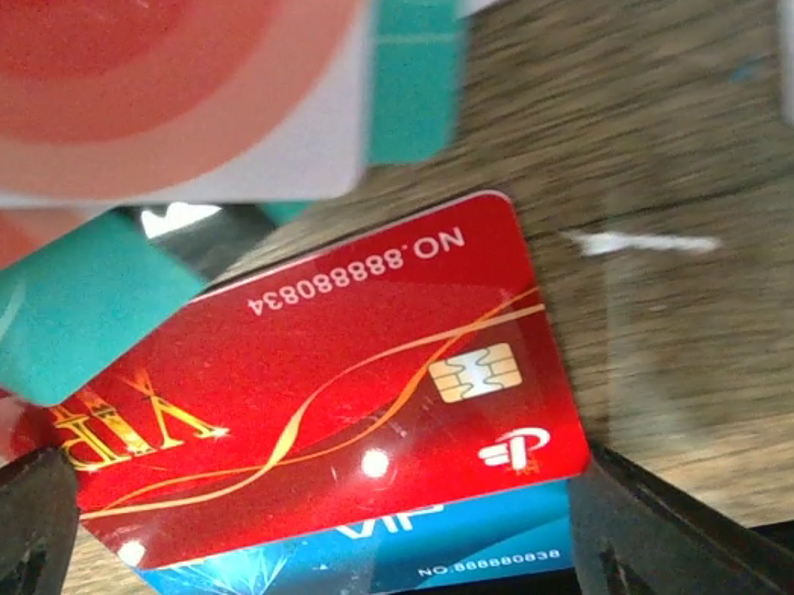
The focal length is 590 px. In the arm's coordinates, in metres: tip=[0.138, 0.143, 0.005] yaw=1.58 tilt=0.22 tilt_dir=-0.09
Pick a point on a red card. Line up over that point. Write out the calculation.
Red card: pixel (378, 375)
Spot straight below the gripper: (322, 483)
Gap right in the picture ≈ 0.007 m
Gap up in the picture ≈ 0.026 m
Picture right, in the arm's axes = (cos(yaw), sin(yaw)) = (cos(1.58), sin(1.58)) = (-0.009, 1.000)
Picture up, in the arm's axes = (-sin(yaw), cos(yaw)) = (-1.000, -0.009)
Move = gap right × picture right + gap up × picture up = 0.007 × (-0.009, 1.000) + 0.026 × (-1.000, -0.009) = (-0.026, 0.007) m
Target = tip + move = (0.138, 0.143) + (-0.026, 0.007) = (0.112, 0.150) m
Length of the move = √((-0.026)² + 0.007²) = 0.027 m
Lined up already (within 0.02 m)? 0.027 ≥ 0.02, so no
